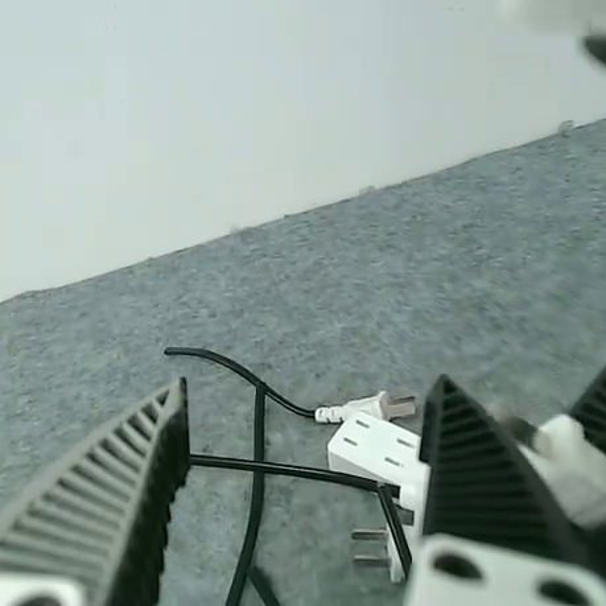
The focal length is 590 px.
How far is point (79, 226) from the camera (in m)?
0.462
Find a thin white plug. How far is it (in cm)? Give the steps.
Pixel: (387, 407)
Edges: (315, 409), (415, 404)
Span in the image = sqrt((415 - 315)**2 + (409 - 404)**2) = 100 px
Physical span ~ 5.3 cm
Distance from the camera = focal length * physical span / span in the image = 590 * 5.3 / 100 = 31.3 cm
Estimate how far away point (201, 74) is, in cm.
42.4
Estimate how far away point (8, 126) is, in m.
0.412
